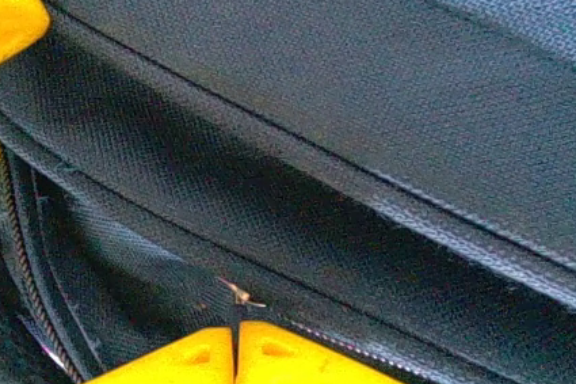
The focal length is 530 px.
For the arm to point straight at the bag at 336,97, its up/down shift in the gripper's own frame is 2 inches up.
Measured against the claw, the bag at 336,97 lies right.
